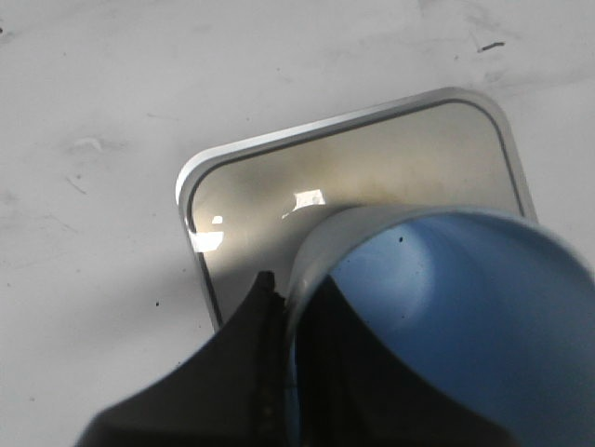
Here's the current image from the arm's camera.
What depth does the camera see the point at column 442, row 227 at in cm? Its depth is about 18.6 cm.
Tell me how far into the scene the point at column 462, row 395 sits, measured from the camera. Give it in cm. Its depth is about 16.1 cm.
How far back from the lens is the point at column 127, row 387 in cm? It's roughly 21.2 cm from the lens.
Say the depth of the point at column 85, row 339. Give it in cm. Roughly 21.1 cm.
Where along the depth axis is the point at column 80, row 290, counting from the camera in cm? Its depth is about 21.1 cm.
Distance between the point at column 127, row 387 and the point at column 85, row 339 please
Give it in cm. Approximately 2.9 cm.
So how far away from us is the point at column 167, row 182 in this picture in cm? Around 21.6 cm.
